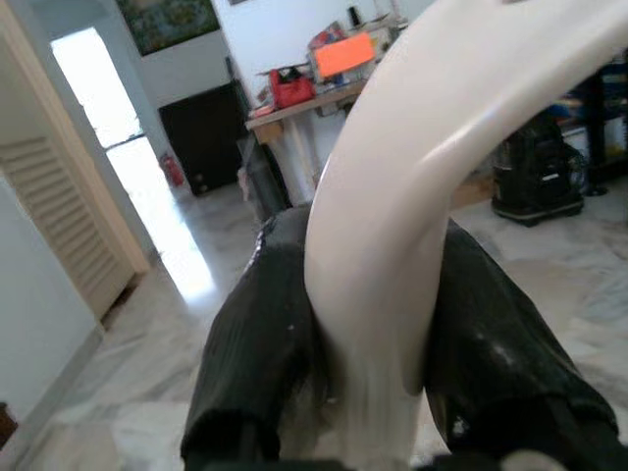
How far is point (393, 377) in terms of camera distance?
66mm

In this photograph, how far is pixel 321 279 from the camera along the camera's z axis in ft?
0.193

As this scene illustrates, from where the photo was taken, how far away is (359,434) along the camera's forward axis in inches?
2.83

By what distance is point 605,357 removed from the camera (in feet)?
3.028

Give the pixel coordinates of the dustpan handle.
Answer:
(413,195)

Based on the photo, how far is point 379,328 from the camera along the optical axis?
0.060 meters

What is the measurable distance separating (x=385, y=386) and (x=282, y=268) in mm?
27

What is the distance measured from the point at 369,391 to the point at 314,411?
1.0 centimetres

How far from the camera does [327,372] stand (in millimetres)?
64

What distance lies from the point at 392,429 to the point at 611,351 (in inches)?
44.42

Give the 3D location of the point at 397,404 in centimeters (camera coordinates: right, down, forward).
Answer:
(1.5, 3.2, 7.0)

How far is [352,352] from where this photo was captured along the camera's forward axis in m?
0.062

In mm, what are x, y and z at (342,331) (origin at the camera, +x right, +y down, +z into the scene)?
(5, 16, 60)

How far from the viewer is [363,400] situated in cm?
6.7

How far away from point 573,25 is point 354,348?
0.056 meters
